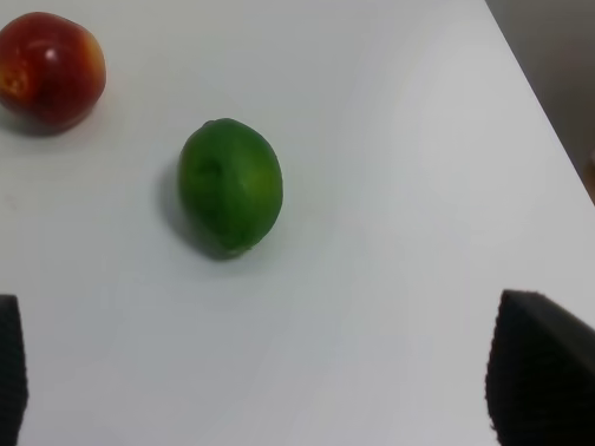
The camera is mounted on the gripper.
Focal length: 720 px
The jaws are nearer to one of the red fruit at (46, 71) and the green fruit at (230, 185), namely the green fruit.
